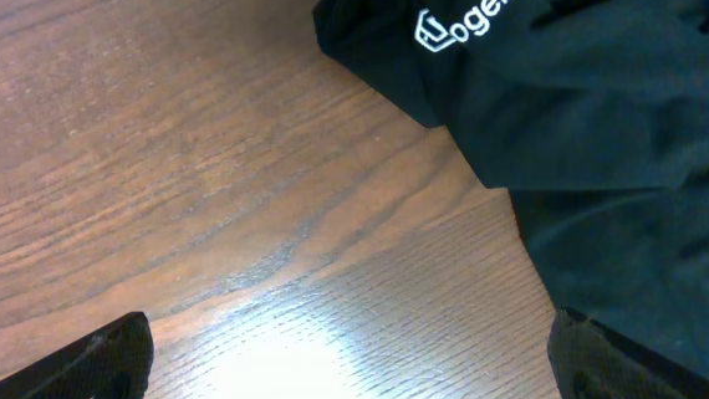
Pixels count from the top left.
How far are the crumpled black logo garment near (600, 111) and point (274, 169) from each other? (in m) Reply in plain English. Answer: Just about 0.178 m.
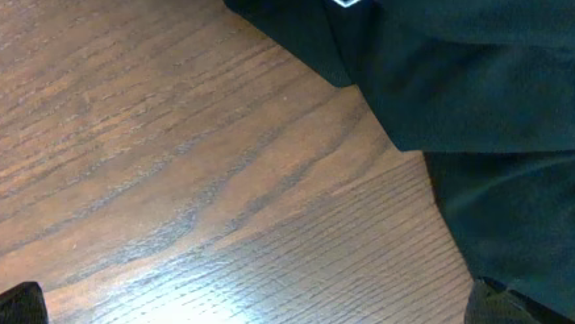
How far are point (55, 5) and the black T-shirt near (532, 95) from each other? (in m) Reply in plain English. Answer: Just about 0.248 m.
